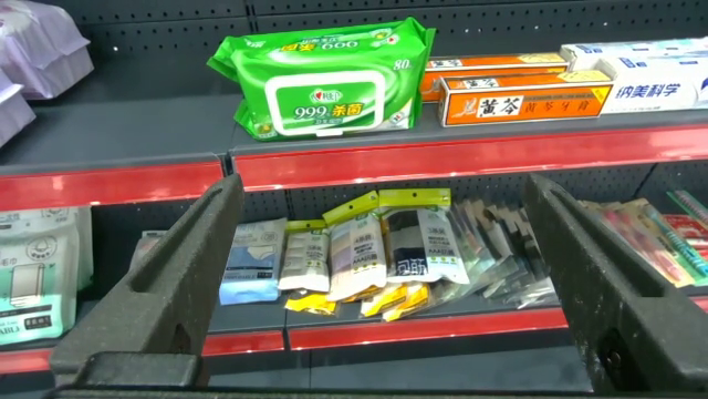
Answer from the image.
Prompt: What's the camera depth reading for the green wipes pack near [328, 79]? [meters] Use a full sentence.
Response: The distance between the camera and the green wipes pack near [328, 79] comes out to 0.341 meters.

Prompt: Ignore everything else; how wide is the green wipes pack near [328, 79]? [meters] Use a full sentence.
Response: The width across the green wipes pack near [328, 79] works out to 0.104 meters.

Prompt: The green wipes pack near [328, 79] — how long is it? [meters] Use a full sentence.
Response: The longest side of the green wipes pack near [328, 79] is approximately 0.174 meters.

